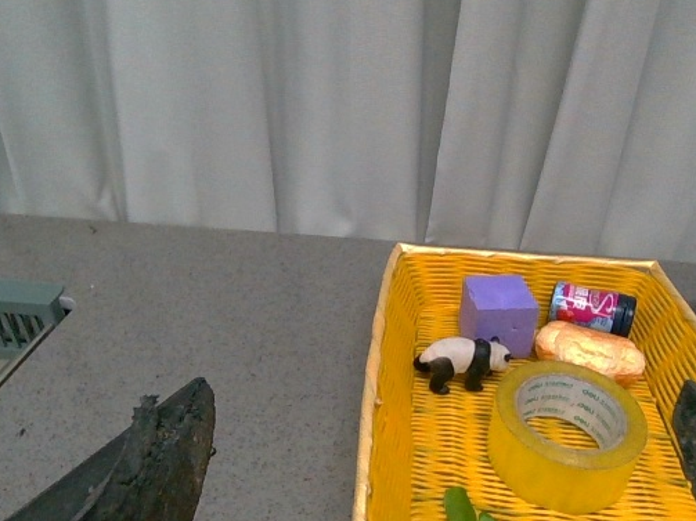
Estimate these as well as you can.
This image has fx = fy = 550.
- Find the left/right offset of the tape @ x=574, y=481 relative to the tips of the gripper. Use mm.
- right 116 mm
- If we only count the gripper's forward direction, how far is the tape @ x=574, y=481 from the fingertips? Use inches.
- about 7.1 in
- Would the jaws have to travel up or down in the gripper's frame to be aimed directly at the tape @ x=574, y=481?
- down
